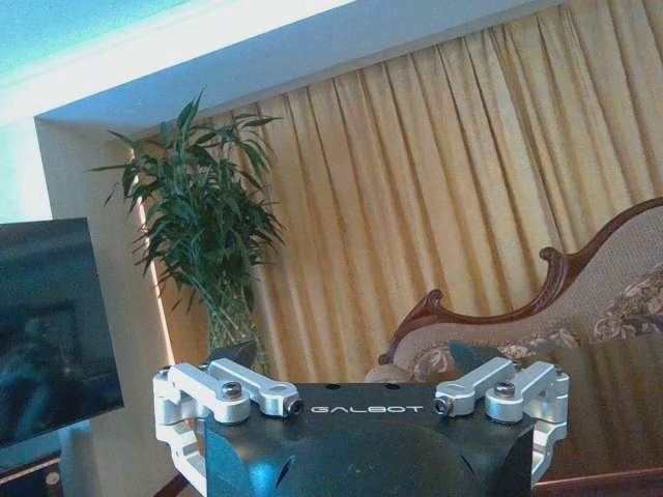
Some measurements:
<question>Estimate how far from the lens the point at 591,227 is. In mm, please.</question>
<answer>Looks like 2391 mm.</answer>
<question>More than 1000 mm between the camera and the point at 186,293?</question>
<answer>yes</answer>
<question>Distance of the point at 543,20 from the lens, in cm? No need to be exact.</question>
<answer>I'd estimate 246 cm.</answer>
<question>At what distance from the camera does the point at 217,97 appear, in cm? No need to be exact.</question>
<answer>247 cm or so.</answer>
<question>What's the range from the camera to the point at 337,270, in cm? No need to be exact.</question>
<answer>The depth is 263 cm.</answer>
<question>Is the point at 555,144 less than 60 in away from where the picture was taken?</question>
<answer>no</answer>
